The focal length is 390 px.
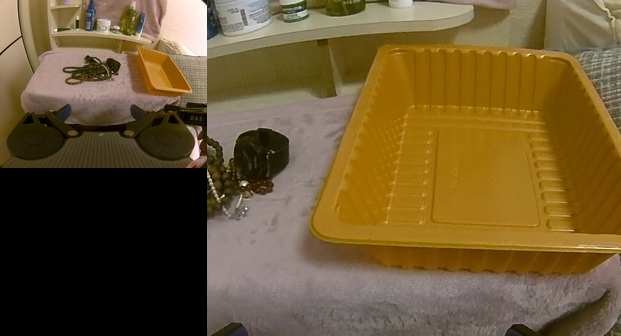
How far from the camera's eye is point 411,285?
0.251 metres

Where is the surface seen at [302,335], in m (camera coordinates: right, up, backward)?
(-0.084, -0.125, -0.267)

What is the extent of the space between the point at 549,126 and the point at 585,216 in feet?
0.424

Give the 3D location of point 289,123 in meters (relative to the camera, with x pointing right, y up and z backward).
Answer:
(-0.133, 0.051, -0.410)

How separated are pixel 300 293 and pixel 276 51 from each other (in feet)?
1.165

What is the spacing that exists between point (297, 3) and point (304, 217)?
0.822 feet

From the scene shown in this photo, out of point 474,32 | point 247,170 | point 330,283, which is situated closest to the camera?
point 330,283

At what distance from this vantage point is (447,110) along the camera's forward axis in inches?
16.25

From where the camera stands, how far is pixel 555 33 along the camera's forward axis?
46.9cm

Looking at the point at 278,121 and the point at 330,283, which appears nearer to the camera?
the point at 330,283

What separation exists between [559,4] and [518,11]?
0.068 metres

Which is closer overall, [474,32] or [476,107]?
[476,107]

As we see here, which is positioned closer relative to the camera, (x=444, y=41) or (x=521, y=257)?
(x=521, y=257)

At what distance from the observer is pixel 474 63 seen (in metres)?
0.394

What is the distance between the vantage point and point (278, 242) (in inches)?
11.07

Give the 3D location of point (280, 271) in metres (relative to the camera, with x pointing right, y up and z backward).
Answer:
(-0.094, -0.072, -0.259)

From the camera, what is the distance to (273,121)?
416 mm

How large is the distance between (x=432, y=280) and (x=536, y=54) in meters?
0.263

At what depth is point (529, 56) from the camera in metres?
0.386

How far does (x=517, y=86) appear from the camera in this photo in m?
0.399

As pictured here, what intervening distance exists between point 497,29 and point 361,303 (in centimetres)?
38.5

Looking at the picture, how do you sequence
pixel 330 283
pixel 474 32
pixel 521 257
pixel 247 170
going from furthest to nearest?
pixel 474 32
pixel 247 170
pixel 330 283
pixel 521 257

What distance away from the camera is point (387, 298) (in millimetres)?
253
